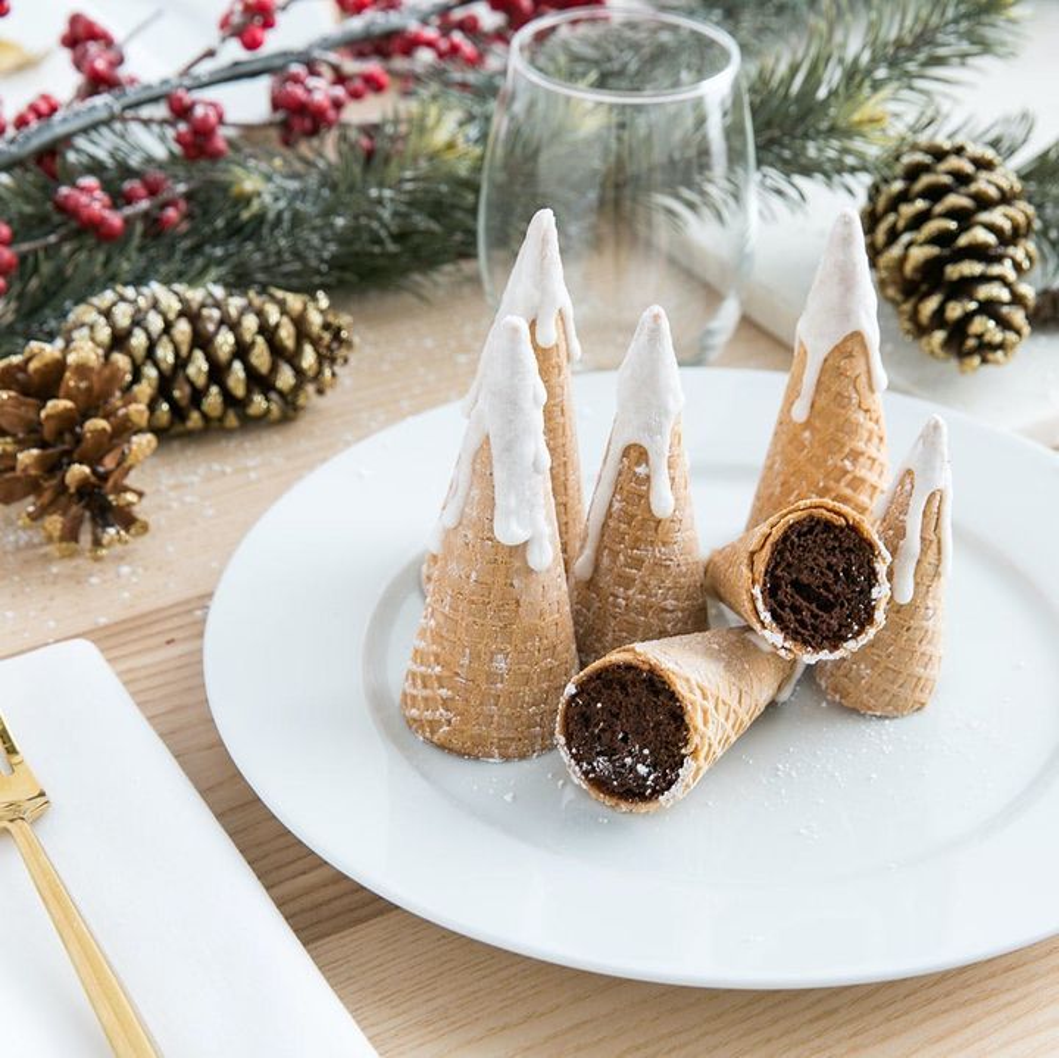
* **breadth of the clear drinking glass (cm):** 9.6
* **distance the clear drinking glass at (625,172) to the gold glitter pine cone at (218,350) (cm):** 14.9
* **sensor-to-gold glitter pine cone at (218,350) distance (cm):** 76.5
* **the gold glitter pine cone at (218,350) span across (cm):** 4.6
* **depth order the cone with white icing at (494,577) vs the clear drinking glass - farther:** clear drinking glass
